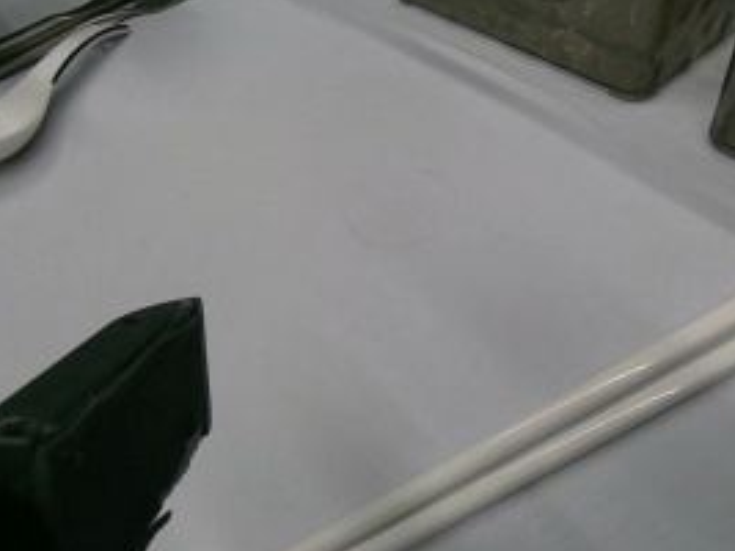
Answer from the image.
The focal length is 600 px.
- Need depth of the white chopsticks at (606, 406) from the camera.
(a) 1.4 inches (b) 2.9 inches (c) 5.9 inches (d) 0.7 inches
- (c)
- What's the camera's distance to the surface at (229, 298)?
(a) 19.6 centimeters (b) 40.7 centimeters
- (a)
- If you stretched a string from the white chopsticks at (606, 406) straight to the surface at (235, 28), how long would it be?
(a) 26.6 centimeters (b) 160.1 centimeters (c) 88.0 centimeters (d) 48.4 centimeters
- (a)
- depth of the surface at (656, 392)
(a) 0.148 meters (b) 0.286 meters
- (a)
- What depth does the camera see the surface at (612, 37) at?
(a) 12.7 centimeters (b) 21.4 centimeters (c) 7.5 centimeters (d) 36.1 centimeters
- (b)
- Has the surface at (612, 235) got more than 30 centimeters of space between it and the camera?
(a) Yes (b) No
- (b)
